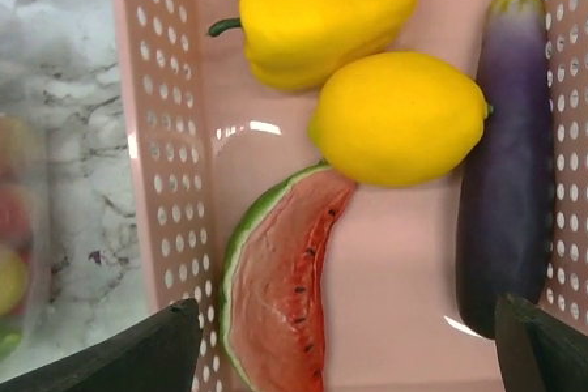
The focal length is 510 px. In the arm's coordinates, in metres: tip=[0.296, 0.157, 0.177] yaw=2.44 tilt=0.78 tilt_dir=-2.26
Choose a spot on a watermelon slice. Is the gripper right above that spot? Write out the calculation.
Watermelon slice: at (281, 288)
Spot straight below the gripper: (366, 255)
Offset right in the picture: about -0.046 m
Offset up in the picture: about -0.015 m
Picture right, in the arm's axes = (cos(yaw), sin(yaw)) = (cos(2.44), sin(2.44)) = (-0.764, 0.645)
Picture up, in the arm's axes = (-sin(yaw), cos(yaw)) = (-0.645, -0.764)
Move = offset right * picture right + offset up * picture up = -0.046 * (-0.764, 0.645) + (-0.015) * (-0.645, -0.764) = (0.045, -0.018) m
Target = tip + move = (0.296, 0.157) + (0.045, -0.018) = (0.341, 0.139) m
Length of the move = sqrt(0.045^2 + (-0.018)^2) = 0.048 m
Lined up (within 0.02 m)? 0.048 >= 0.02, so no
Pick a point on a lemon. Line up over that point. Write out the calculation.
Lemon: at (399, 118)
Spot straight below the gripper: (366, 255)
Offset right in the picture: about 0.019 m
Offset up in the picture: about 0.071 m
Picture right, in the arm's axes = (cos(yaw), sin(yaw)) = (cos(2.44), sin(2.44)) = (-0.764, 0.645)
Picture up, in the arm's axes = (-sin(yaw), cos(yaw)) = (-0.645, -0.764)
Move = offset right * picture right + offset up * picture up = 0.019 * (-0.764, 0.645) + 0.071 * (-0.645, -0.764) = (-0.060, -0.042) m
Target = tip + move = (0.296, 0.157) + (-0.060, -0.042) = (0.236, 0.115) m
Length of the move = sqrt((-0.060)^2 + (-0.042)^2) = 0.073 m
Lined up already (within 0.02 m)? 0.073 >= 0.02, so no
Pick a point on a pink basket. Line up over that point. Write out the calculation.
Pink basket: at (157, 126)
Spot straight below the gripper: (366, 255)
Offset right in the picture: about -0.094 m
Offset up in the picture: about 0.068 m
Picture right, in the arm's axes = (cos(yaw), sin(yaw)) = (cos(2.44), sin(2.44)) = (-0.764, 0.645)
Picture up, in the arm's axes = (-sin(yaw), cos(yaw)) = (-0.645, -0.764)
Move = offset right * picture right + offset up * picture up = -0.094 * (-0.764, 0.645) + 0.068 * (-0.645, -0.764) = (0.028, -0.113) m
Target = tip + move = (0.296, 0.157) + (0.028, -0.113) = (0.324, 0.044) m
Length of the move = sqrt(0.028^2 + (-0.113)^2) = 0.116 m
Lined up already (within 0.02 m)? 0.116 >= 0.02, so no
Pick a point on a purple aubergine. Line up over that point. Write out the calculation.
Purple aubergine: at (509, 177)
Spot straight below the gripper: (366, 255)
Offset right in the picture: about 0.075 m
Offset up in the picture: about 0.043 m
Picture right, in the arm's axes = (cos(yaw), sin(yaw)) = (cos(2.44), sin(2.44)) = (-0.764, 0.645)
Picture up, in the arm's axes = (-sin(yaw), cos(yaw)) = (-0.645, -0.764)
Move = offset right * picture right + offset up * picture up = 0.075 * (-0.764, 0.645) + 0.043 * (-0.645, -0.764) = (-0.085, 0.016) m
Target = tip + move = (0.296, 0.157) + (-0.085, 0.016) = (0.211, 0.173) m
Length of the move = sqrt((-0.085)^2 + 0.016^2) = 0.086 m
Lined up already (within 0.02 m)? 0.086 >= 0.02, so no
